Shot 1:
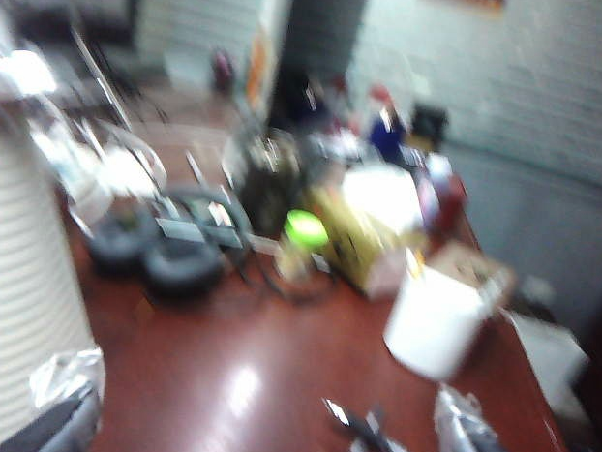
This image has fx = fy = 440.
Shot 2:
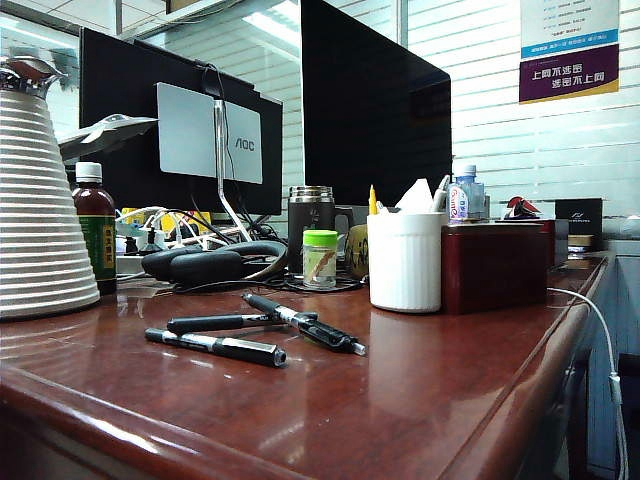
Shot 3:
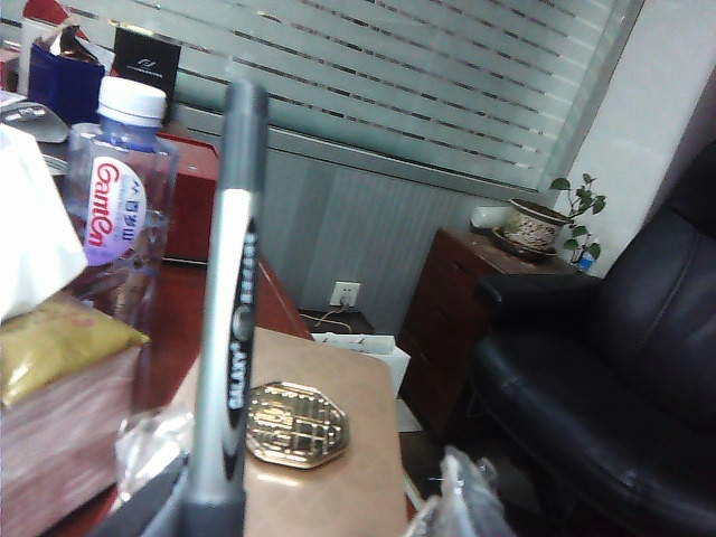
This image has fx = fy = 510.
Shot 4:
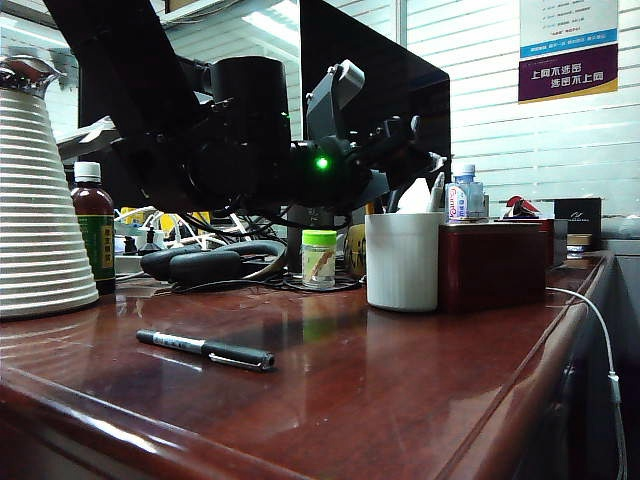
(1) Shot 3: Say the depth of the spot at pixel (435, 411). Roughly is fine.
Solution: 5 feet.
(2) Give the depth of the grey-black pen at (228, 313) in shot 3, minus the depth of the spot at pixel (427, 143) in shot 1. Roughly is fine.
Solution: -5 feet.
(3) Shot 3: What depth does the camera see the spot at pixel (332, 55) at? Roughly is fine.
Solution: 4 feet.
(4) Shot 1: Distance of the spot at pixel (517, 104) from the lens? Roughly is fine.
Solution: 5 feet.
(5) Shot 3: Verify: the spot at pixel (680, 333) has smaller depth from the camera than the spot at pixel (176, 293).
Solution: No.
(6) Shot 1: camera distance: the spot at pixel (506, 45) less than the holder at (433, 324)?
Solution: No.
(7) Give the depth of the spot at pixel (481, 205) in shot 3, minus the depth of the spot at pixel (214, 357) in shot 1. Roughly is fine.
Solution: 4 feet.
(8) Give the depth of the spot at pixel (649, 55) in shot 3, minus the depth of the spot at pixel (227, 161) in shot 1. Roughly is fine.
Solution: 2 feet.
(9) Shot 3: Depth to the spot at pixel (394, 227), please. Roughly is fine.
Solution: 5 feet.
